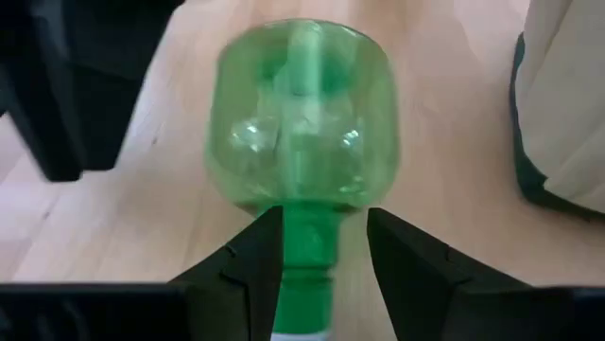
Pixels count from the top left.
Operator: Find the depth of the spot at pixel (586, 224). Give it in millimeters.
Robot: 153 mm.
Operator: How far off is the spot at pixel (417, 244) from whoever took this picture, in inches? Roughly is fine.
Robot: 3 in.
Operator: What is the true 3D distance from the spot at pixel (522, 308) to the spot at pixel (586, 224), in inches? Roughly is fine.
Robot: 6 in.
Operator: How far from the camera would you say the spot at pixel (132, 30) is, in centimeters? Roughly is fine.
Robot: 11 cm.
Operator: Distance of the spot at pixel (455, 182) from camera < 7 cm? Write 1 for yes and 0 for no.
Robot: 0
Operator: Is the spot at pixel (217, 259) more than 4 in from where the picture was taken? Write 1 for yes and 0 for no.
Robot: 0
